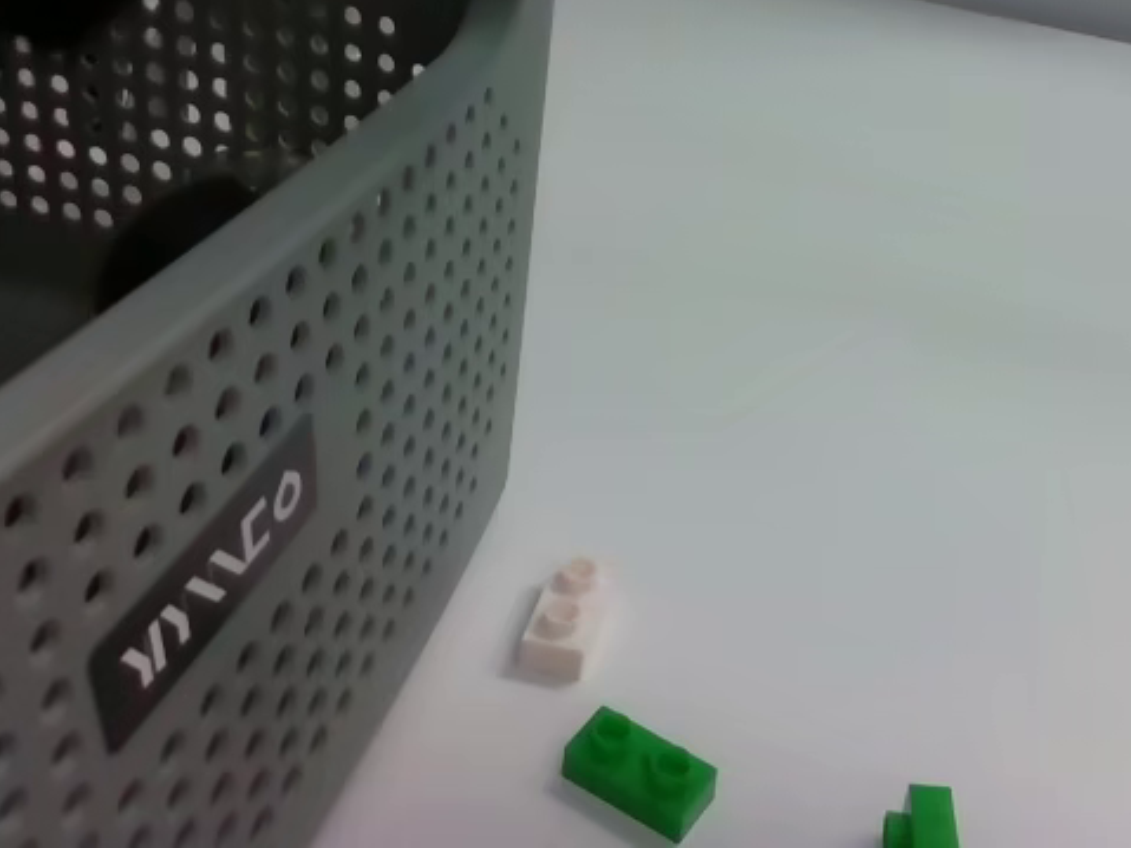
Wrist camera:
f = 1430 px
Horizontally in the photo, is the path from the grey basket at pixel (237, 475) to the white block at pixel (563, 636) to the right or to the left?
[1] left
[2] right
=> [2]
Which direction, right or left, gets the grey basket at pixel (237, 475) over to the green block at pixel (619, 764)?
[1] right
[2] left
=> [1]
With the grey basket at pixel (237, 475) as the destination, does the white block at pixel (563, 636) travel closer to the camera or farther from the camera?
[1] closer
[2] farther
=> [1]
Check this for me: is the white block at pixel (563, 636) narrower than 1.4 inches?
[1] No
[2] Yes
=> [2]
